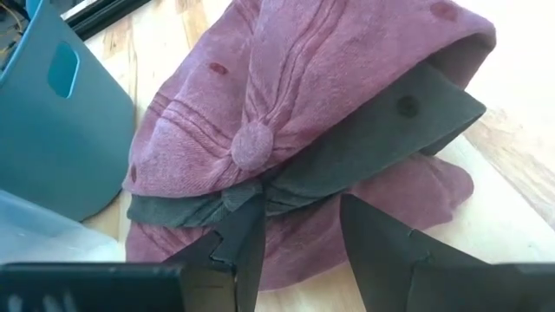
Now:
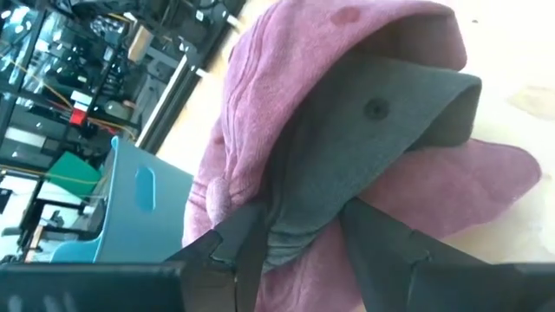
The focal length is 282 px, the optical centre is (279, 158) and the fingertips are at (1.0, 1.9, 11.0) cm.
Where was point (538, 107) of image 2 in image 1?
[474, 137]
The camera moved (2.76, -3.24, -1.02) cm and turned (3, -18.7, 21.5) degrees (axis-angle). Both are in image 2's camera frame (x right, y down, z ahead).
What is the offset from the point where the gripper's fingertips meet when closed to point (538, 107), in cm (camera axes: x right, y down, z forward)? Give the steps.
Same point in image 1: (474, 137)
Lens distortion: small
Without the rotation = (474, 137) rotated by (-3, 18.7, -21.5) degrees = (621, 32)
Disparity in x = 621 - 538 = 83 px
Pixels from centre = 621 - 279 = 342 px
Depth = (focal length × move right - pixels from centre × move ahead) / disparity = (282 × 2.76 - 342 × (-1.02)) / 83 = (778.32 - (-348.84)) / 83 = 1127.16 / 83 = 13.6 cm
Right of the camera ≈ 12.7 cm
Down from the camera ≈ -2.5 cm
From the fingertips = (right, down, depth) - fingertips = (12.7, -2.5, 13.6) - (1.0, 1.9, 11.0) = (11.7, -4.4, 2.6) cm
Between the fingers? no
